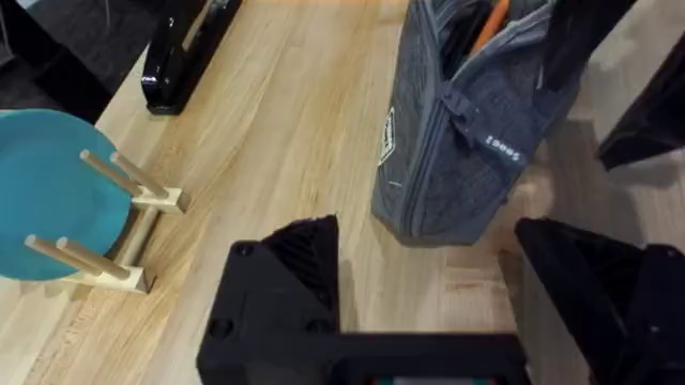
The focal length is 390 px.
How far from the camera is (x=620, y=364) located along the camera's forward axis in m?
0.132

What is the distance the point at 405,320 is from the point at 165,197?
20.6cm

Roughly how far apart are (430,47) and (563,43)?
7.2 cm

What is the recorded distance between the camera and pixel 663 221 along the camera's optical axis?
0.237 meters

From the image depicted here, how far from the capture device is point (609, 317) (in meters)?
0.138

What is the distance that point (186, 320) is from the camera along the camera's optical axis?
271 millimetres

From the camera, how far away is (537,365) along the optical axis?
8.39 inches

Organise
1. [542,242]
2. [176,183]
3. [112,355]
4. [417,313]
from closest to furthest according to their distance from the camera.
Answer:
1. [542,242]
2. [417,313]
3. [112,355]
4. [176,183]

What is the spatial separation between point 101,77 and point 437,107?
2.207 m

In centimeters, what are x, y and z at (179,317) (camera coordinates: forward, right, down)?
(27.3, -11.2, 8.5)

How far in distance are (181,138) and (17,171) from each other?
136 mm

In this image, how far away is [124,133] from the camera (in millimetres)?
387

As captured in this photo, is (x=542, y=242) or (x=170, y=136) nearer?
(x=542, y=242)

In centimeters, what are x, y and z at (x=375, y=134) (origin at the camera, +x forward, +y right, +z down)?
(31.9, 2.9, -5.1)

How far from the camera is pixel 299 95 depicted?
36.1cm

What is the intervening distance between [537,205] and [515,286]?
59mm

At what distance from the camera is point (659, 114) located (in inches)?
5.31

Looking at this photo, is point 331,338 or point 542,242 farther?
point 542,242

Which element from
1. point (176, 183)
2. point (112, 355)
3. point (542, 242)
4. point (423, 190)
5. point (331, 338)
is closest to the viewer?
point (331, 338)

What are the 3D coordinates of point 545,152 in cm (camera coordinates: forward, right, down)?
(27.8, 14.7, -3.1)

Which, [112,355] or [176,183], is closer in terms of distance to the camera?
[112,355]

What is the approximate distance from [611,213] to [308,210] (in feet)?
0.661

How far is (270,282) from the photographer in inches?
5.12
